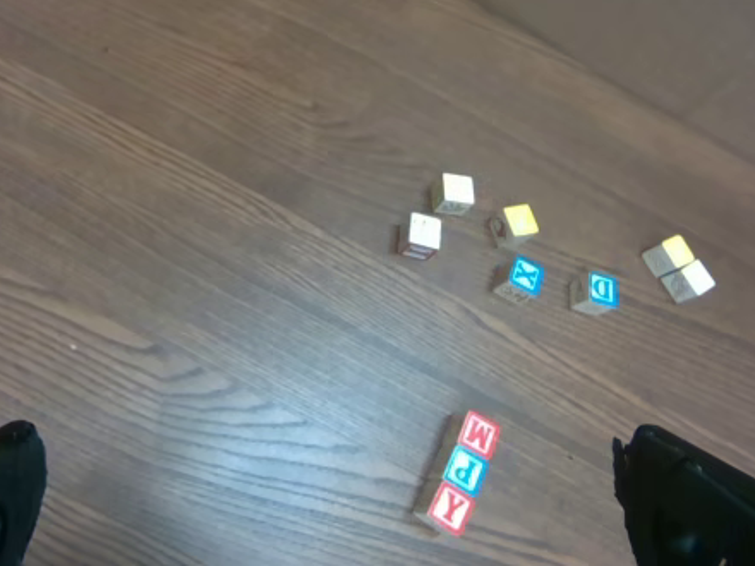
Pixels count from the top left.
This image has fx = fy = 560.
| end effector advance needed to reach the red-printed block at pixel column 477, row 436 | 26.7 centimeters |
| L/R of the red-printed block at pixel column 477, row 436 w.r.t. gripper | right |
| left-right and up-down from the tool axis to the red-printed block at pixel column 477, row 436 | 11.8 centimeters right; 25.1 centimeters down |
